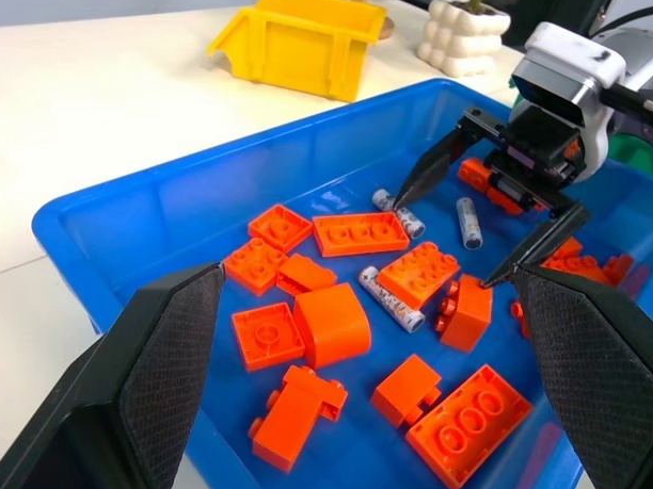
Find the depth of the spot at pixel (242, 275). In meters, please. 0.244 meters.
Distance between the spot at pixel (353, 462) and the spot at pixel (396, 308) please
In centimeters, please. 8.7 centimeters.
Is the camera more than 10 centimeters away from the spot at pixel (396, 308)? Yes.
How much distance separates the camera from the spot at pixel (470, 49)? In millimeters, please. 556 millimeters.
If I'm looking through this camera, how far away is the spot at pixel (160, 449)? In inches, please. 2.6 inches.
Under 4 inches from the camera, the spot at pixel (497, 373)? No.
